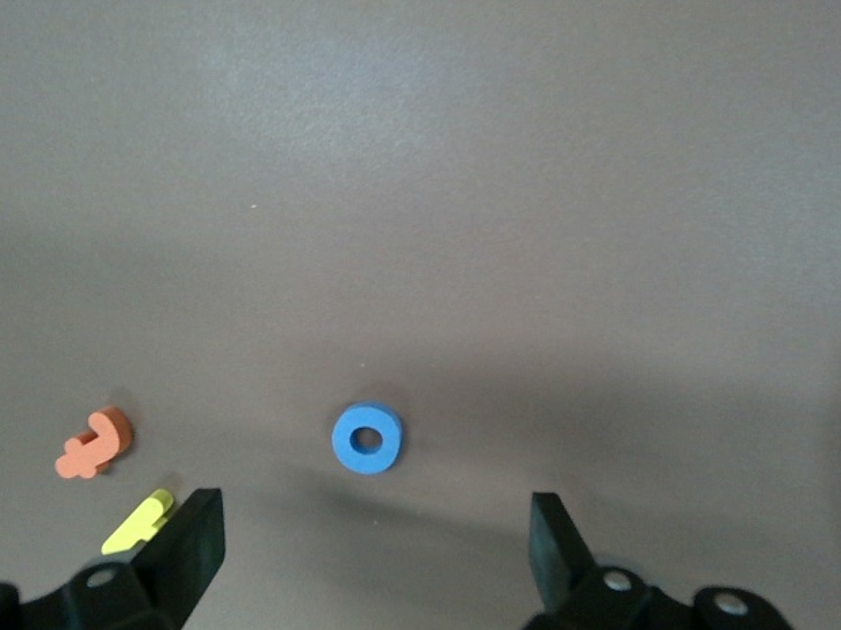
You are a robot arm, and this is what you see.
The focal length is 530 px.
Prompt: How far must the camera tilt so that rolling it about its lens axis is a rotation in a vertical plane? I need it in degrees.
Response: 82

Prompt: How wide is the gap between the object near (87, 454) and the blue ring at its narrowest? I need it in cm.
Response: 7.8

